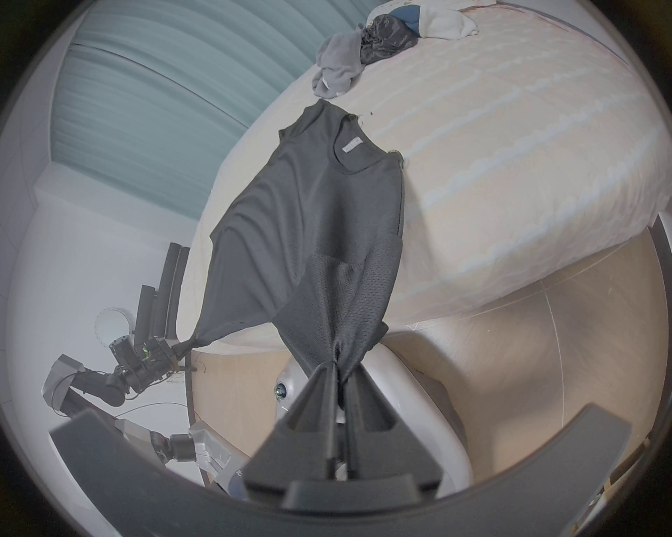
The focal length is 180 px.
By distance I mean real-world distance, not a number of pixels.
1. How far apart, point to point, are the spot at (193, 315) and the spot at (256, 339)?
0.412 m
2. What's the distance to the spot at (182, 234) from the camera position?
2.010 m
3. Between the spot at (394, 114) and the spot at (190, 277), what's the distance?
0.954 m
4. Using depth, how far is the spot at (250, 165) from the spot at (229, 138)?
1.323 m
